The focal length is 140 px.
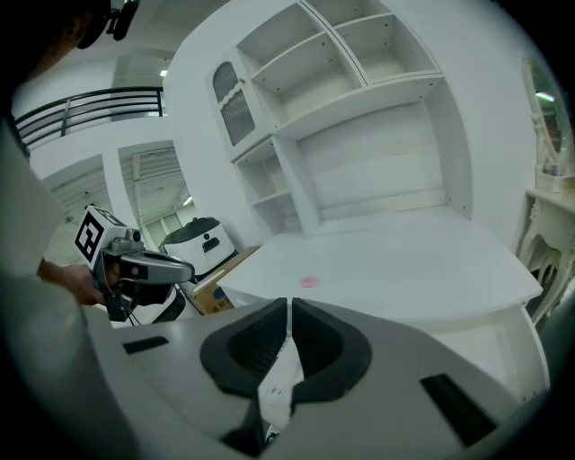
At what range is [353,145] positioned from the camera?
57.1 centimetres

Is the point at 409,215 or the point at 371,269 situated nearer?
the point at 371,269

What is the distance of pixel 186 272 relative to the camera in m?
0.160

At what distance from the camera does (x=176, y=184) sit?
3.319 meters

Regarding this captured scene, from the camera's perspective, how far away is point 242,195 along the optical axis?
1103 mm

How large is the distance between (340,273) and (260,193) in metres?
0.643

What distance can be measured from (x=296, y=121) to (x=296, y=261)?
0.549m

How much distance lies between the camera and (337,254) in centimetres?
44.6

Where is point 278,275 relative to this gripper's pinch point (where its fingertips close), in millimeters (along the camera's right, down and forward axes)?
(-30, 100, 349)

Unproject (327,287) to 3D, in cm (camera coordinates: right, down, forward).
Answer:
(9.9, 14.5, 32.5)

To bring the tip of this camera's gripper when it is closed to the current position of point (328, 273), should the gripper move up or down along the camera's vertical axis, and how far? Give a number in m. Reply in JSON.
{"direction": "down", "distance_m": 0.070}

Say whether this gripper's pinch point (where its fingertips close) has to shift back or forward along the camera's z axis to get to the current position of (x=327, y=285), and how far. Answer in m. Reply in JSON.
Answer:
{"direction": "forward", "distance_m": 0.226}

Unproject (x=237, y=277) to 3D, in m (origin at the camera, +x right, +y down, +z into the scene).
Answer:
(-0.213, 0.192, 0.529)

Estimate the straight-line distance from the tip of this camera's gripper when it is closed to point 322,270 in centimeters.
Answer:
31.7

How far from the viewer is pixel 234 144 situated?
0.610 m

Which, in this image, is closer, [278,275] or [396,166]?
[278,275]

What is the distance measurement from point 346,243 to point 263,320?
47.3cm

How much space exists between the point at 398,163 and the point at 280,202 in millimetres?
727

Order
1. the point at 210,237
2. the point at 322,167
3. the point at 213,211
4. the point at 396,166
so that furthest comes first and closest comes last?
the point at 213,211, the point at 210,237, the point at 322,167, the point at 396,166

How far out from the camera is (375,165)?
0.563 m

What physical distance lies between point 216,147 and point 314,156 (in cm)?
93.5

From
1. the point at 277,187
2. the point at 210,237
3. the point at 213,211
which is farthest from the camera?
the point at 213,211

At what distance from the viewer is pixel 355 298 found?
0.262 meters

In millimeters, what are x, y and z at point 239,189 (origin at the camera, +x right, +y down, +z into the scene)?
(-420, -358, 1090)

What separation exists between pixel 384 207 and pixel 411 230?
9.84 inches

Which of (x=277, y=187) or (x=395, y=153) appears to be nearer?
(x=395, y=153)

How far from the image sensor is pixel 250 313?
7.8 centimetres
